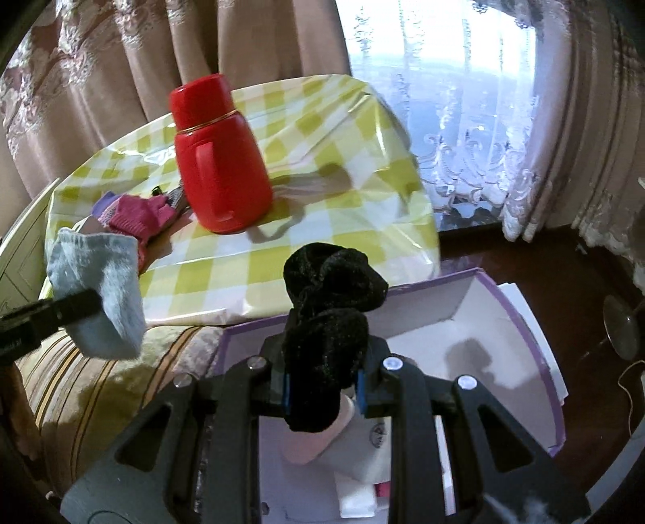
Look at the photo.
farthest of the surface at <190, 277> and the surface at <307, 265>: the surface at <190, 277>
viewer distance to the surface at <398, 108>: 729 millimetres
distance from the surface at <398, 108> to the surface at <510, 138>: 591 millimetres
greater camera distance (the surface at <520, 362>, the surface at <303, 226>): the surface at <303, 226>
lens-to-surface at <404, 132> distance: 383 millimetres
